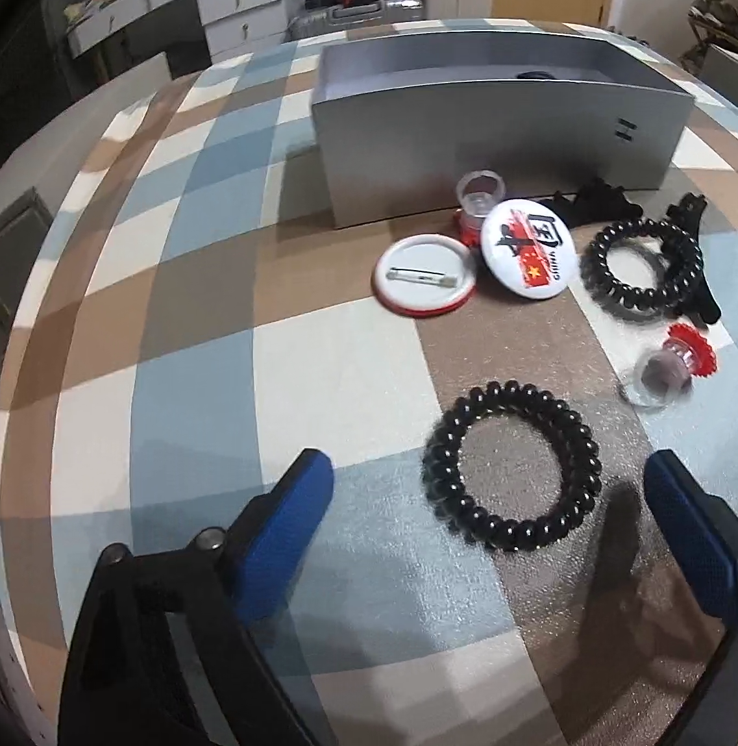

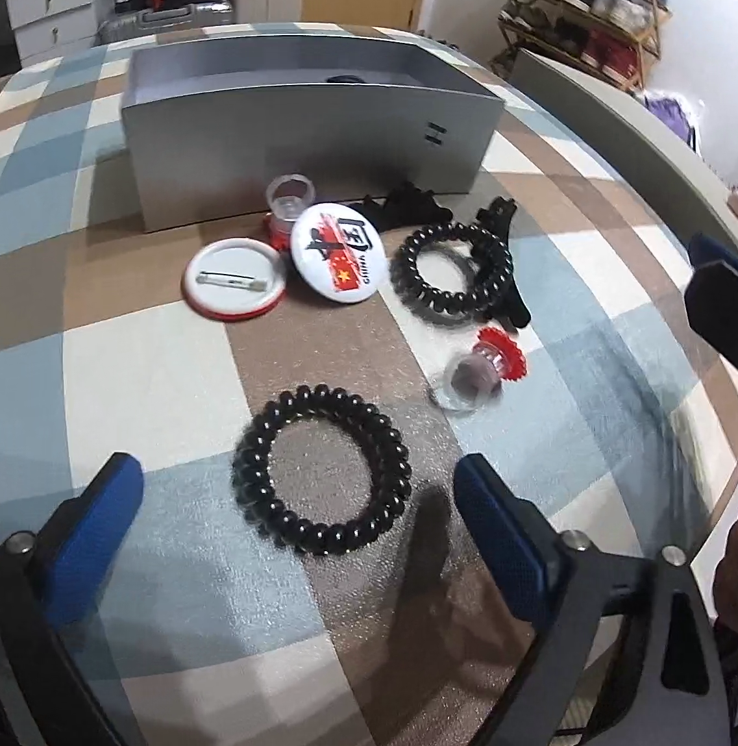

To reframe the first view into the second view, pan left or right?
Right
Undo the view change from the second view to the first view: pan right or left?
Right
